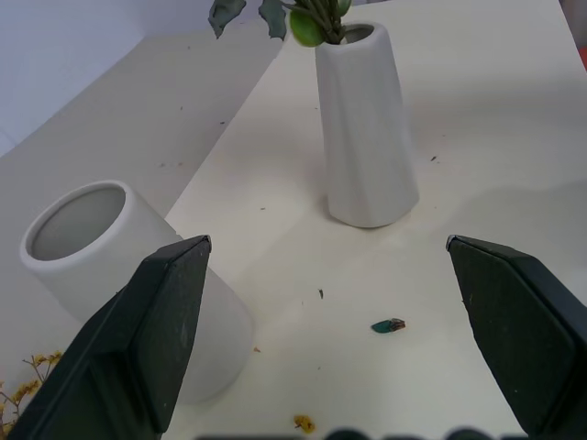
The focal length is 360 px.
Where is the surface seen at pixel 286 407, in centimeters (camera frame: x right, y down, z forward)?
(-0.3, 11.3, 21.9)

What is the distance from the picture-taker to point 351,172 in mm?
255

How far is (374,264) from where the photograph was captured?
0.888 ft

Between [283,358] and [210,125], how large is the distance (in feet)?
1.117

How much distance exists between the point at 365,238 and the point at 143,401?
0.240 m

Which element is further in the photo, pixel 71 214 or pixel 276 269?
pixel 276 269

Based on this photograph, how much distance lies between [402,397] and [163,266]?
0.183m

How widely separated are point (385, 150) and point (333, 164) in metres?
0.038

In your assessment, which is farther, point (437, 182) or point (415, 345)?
point (437, 182)

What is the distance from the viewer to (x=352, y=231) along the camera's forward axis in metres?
0.296

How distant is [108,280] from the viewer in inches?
6.02

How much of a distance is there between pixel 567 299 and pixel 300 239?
0.798ft

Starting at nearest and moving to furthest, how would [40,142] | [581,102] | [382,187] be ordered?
[382,187], [581,102], [40,142]

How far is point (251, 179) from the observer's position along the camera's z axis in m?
0.378

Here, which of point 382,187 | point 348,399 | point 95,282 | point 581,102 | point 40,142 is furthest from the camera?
point 40,142

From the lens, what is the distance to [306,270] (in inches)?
11.11

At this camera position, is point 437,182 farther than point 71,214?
Yes

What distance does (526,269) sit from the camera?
0.241 ft

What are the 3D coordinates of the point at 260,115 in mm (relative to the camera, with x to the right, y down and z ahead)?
(-41, -139, 464)

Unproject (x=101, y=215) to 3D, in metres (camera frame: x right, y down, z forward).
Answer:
(-0.096, -0.003, 0.181)

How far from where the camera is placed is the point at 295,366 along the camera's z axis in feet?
0.768

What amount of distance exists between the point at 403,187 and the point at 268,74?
0.349 meters

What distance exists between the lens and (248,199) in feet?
1.171
